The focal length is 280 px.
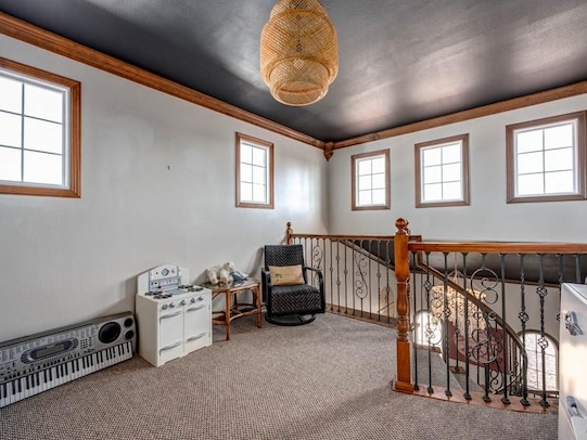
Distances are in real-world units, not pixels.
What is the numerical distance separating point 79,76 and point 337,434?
3.49 metres

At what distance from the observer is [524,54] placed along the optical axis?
274 cm

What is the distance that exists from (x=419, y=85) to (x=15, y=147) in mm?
4032

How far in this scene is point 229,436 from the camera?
1.60m

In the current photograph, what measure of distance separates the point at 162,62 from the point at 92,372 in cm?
292

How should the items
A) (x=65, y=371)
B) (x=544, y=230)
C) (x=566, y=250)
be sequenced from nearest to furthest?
(x=566, y=250) → (x=65, y=371) → (x=544, y=230)

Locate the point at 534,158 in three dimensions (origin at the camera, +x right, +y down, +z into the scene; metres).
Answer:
(3.17, -0.80, 3.74)

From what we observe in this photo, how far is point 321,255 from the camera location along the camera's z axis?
5.14 m

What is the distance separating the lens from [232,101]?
12.0ft

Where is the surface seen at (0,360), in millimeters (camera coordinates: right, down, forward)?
(-2045, 981, 1884)

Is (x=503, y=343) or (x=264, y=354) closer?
(x=503, y=343)

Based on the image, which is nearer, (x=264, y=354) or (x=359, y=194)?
(x=264, y=354)

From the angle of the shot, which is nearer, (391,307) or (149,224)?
(149,224)

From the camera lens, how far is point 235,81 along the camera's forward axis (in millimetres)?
3147

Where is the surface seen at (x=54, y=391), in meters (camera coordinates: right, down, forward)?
(-1.78, 1.28, 2.02)

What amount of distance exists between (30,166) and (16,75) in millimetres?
722

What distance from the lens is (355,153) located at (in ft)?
17.3

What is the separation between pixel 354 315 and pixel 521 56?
10.9 ft

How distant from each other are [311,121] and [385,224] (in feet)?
7.13

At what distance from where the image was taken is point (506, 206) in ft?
12.7

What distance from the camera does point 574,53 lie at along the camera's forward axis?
2.74 meters

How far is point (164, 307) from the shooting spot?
8.21 feet

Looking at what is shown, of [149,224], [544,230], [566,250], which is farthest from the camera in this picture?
[544,230]
